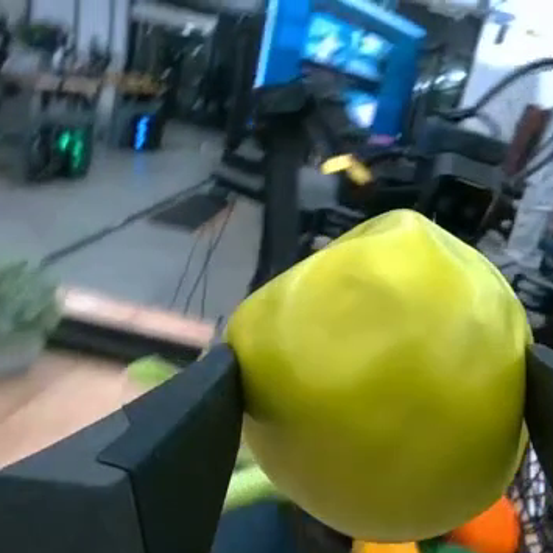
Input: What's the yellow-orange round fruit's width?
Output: Around 65 mm
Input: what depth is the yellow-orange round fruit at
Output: Around 95 mm
